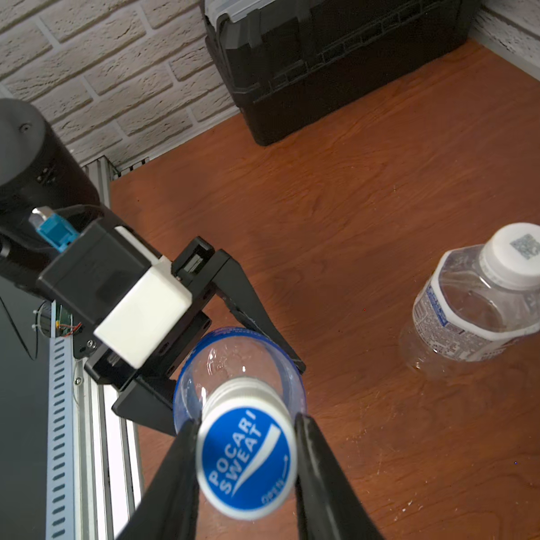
What's the distance from the claw tips to the blue cap @ column 246, row 460? Use a full sentence. -> The blue cap @ column 246, row 460 is located 0.016 m from the end effector's fingertips.
The white-labelled bottle @ column 481, row 306 — depth? Use a full sentence. -> From where the picture was taken, the white-labelled bottle @ column 481, row 306 is about 0.180 m away.
Operator question: is the white-labelled bottle @ column 481, row 306 to the gripper's left in this view? -> No
